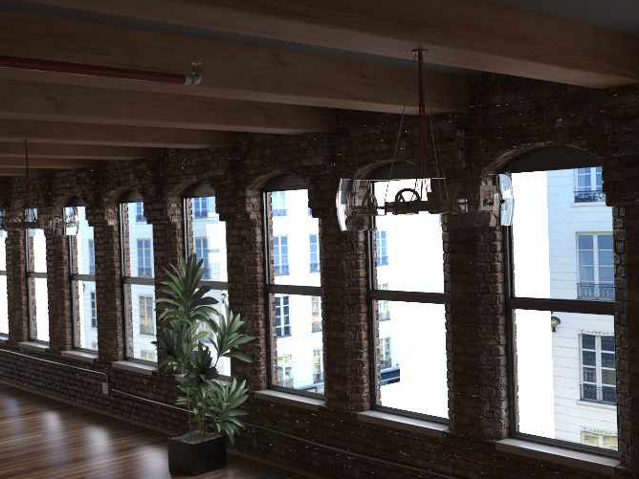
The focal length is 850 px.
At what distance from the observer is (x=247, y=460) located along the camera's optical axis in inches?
334

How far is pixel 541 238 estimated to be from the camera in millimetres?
6100

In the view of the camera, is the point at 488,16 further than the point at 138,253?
No

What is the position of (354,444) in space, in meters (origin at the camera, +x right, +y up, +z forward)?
(0.30, -1.78, 7.39)

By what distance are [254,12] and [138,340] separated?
793 cm

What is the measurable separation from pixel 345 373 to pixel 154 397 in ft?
11.0

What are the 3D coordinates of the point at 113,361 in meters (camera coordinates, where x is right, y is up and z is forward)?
(-2.58, -1.53, 10.68)

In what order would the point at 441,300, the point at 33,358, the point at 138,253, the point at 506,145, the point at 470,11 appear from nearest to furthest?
the point at 470,11
the point at 506,145
the point at 441,300
the point at 138,253
the point at 33,358

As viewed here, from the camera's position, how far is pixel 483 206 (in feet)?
11.6

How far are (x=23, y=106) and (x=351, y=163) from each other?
2.78 metres

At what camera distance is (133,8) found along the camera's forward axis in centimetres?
296

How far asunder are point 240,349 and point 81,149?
8.81 feet

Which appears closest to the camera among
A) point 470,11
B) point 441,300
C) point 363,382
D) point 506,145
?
point 470,11

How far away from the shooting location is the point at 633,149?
5195mm

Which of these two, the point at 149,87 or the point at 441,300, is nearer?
the point at 149,87

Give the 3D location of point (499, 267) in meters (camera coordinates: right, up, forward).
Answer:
(1.34, -0.21, 6.28)

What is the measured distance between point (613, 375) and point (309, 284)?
3.19m

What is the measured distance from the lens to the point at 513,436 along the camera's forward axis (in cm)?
632

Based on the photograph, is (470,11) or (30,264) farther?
(30,264)

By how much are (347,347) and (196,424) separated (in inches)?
105

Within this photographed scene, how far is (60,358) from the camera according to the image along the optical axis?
11762 mm

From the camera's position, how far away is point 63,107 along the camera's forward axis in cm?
571

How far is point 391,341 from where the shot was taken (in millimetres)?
7241
